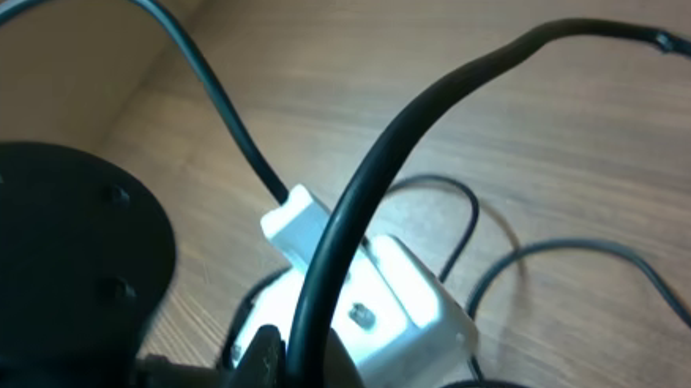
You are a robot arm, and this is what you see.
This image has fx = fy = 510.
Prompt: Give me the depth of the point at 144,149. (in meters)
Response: 0.757m.

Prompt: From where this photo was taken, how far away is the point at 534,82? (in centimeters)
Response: 48.6cm.

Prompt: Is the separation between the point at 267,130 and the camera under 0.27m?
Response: No.

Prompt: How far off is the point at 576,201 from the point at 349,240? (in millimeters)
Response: 378mm.

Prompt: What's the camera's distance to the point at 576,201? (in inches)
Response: 16.5in.

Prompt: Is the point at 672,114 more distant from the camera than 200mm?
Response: Yes.

